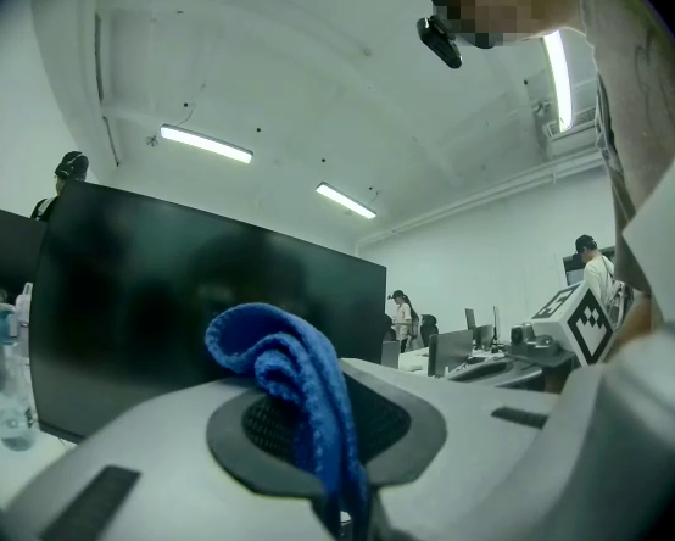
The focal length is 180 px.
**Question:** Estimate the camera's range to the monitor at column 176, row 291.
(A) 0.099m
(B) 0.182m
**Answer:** (B)

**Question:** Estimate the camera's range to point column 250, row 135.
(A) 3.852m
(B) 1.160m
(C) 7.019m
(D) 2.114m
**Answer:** (D)

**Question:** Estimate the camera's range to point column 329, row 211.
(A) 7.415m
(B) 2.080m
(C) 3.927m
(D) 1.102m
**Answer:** (C)

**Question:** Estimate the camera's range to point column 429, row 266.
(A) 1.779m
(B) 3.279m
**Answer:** (B)

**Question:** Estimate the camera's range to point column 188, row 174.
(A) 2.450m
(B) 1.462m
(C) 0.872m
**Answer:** (A)

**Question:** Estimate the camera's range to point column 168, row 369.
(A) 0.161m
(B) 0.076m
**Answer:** (A)

